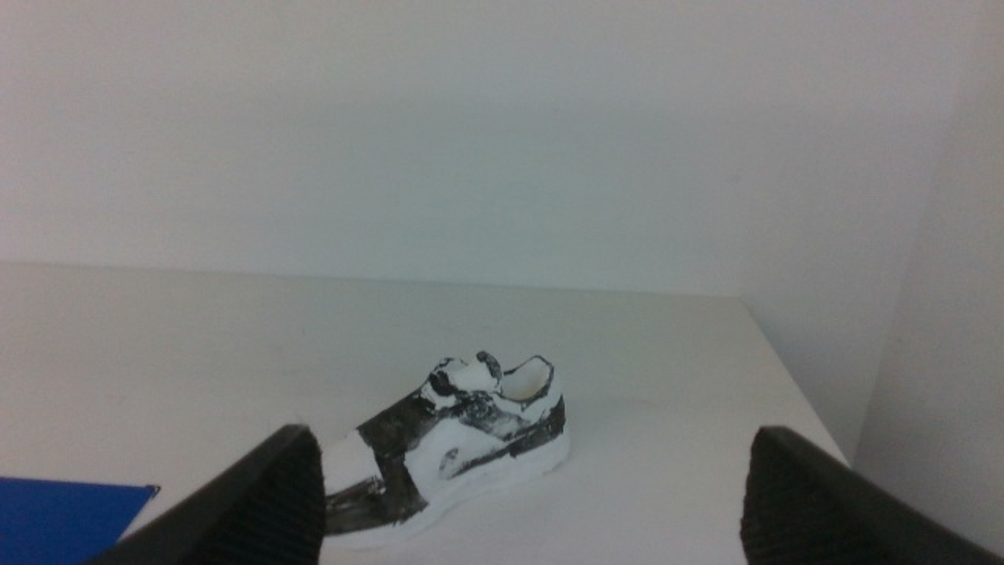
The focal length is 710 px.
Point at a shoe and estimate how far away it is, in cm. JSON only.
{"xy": [455, 435], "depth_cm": 36.0}
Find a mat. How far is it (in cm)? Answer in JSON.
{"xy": [71, 518], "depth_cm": 37.1}
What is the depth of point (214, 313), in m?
0.626
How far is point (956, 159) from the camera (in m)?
0.584
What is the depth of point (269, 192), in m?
0.639
